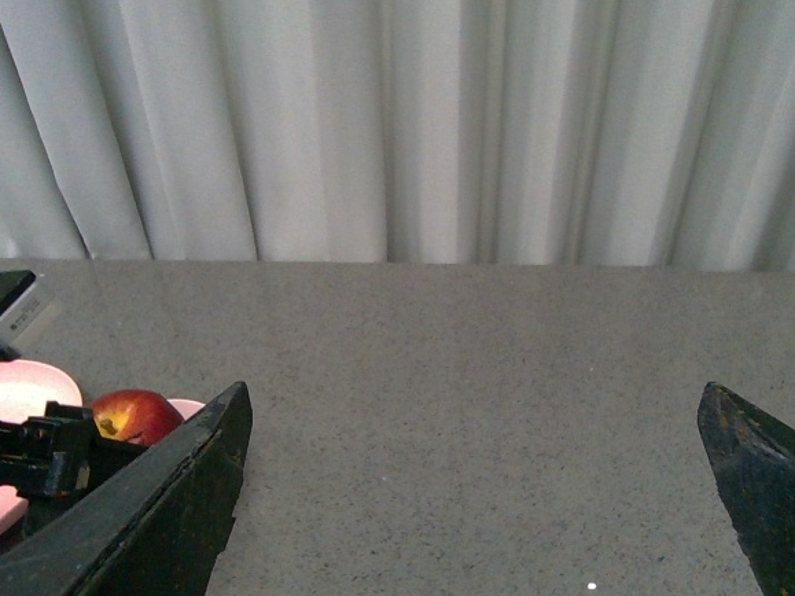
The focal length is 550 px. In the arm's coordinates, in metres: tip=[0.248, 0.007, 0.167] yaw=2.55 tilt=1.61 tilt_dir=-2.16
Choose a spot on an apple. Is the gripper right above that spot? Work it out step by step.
Apple: at (137, 415)
Where the gripper would land: below the image
Error right in the image ≈ -0.207 m
Error up in the image ≈ 0.206 m
Image right, in the arm's axes = (cos(yaw), sin(yaw)) = (cos(2.55), sin(2.55)) = (-0.830, 0.558)
Image up, in the arm's axes = (-sin(yaw), cos(yaw)) = (-0.558, -0.830)
Move = error right × image right + error up × image up = -0.207 × (-0.830, 0.558) + 0.206 × (-0.558, -0.830) = (0.057, -0.286) m
Target = tip + move = (0.248, 0.007) + (0.057, -0.286) = (0.305, -0.279) m
Distance to move = √(0.057² + (-0.286)²) = 0.292 m
Lined up (within 0.02 m)? 0.292 ≥ 0.02, so no
